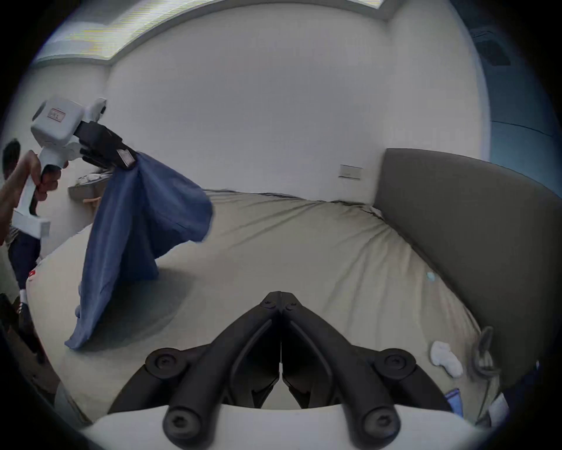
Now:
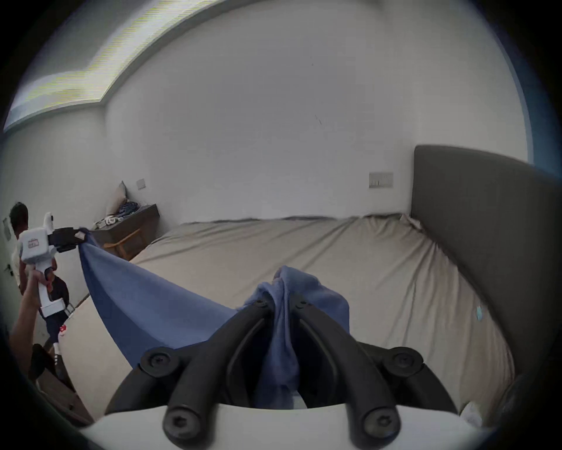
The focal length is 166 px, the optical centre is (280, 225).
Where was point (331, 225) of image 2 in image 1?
[300, 202]
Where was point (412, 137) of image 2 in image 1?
[384, 141]
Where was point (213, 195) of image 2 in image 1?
[198, 164]
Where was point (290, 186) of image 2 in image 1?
[269, 165]
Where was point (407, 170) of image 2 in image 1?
[375, 168]
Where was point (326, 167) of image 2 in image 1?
[304, 153]
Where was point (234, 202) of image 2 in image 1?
[216, 173]
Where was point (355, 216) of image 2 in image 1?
[322, 200]
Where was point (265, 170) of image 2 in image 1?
[250, 147]
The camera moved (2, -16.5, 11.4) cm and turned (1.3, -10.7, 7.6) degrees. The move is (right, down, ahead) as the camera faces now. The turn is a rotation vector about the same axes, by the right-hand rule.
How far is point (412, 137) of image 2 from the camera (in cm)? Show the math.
Match in image 1: (384, 141)
Lens distortion: too large to triangulate
Depth ~ 77.2 cm
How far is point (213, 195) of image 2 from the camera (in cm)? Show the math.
Match in image 1: (198, 164)
Lens distortion: too large to triangulate
Depth ~ 124.0 cm
